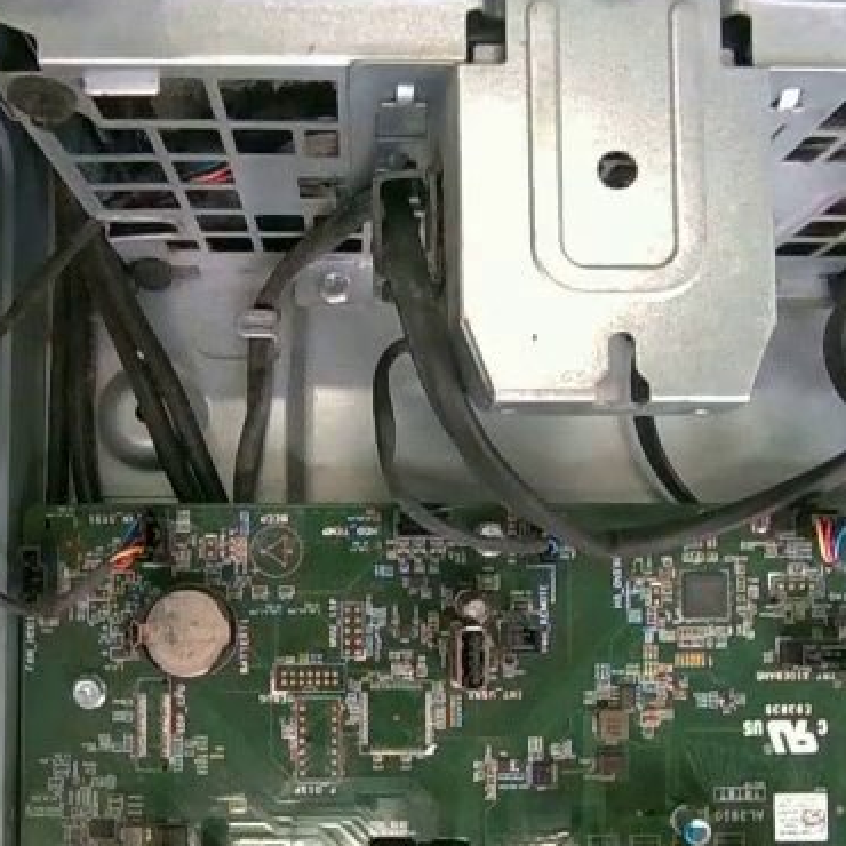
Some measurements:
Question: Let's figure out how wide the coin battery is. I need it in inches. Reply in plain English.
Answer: 0.8 inches or so.

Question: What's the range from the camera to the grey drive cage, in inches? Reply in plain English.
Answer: Its depth is about 5.4 inches.

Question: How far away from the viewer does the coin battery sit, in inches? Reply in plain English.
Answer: Roughly 8.2 inches.

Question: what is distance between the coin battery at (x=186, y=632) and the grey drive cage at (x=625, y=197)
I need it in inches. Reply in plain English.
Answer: The distance is about 5.1 inches.

